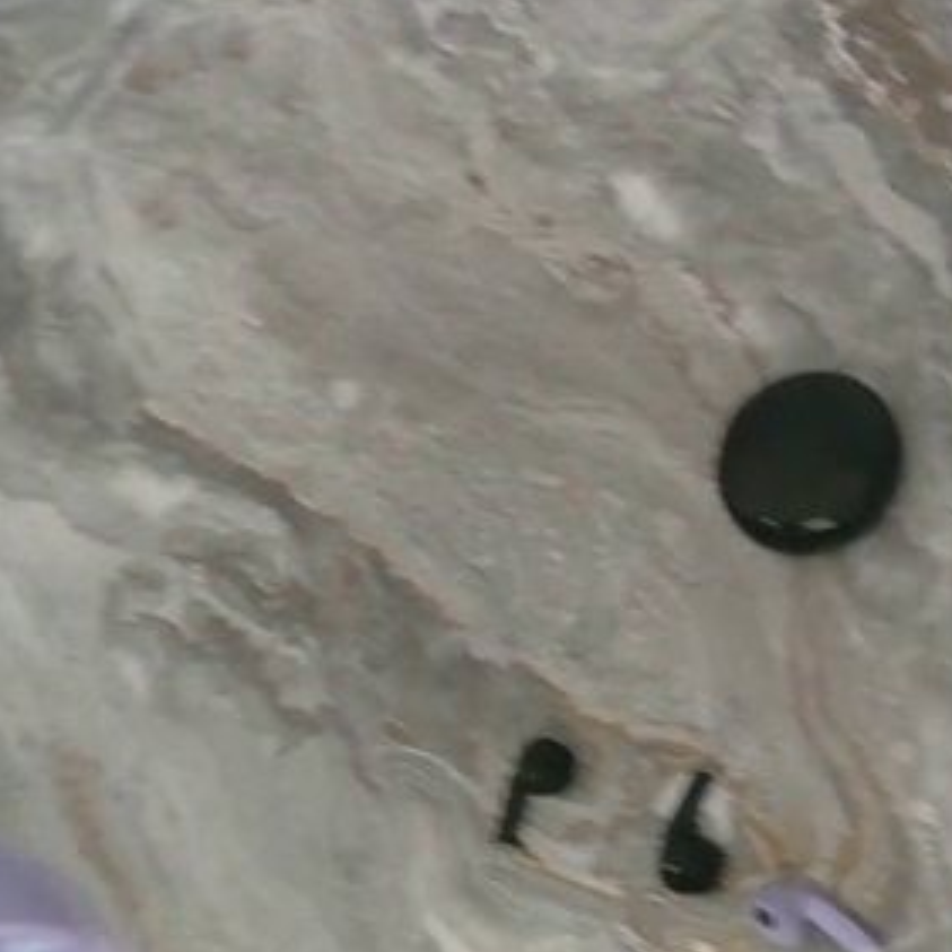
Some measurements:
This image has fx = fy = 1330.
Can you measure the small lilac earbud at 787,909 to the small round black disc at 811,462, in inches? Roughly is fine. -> About 4 in apart.
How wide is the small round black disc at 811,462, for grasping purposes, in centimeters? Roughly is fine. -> The small round black disc at 811,462: about 5 cm.
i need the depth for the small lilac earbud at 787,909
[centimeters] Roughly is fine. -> 32 cm, roughly.
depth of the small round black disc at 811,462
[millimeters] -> Estimated at 336 mm.
